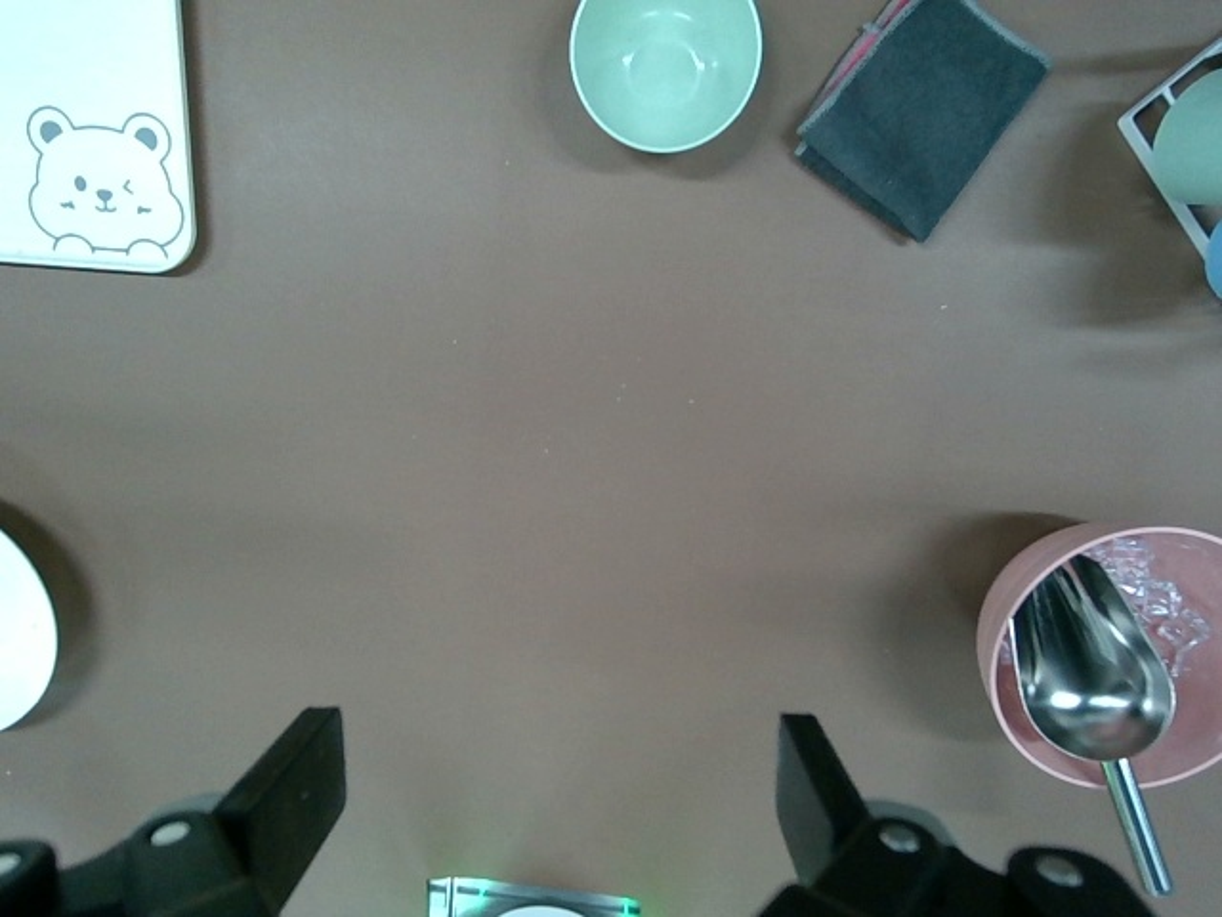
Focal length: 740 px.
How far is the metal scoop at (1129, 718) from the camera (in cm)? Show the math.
True size ≈ 8.1 cm
Edges: (1072, 756), (1173, 690)
Size in the image = √((1173 - 1072)² + (756 - 690)²) = 121 px
Distance from the camera = focal length · true size / size in the image = 740 · 8.1 / 121 = 49.5 cm
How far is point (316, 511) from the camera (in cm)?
59.3
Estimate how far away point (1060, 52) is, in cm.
49.5
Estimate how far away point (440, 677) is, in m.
0.623
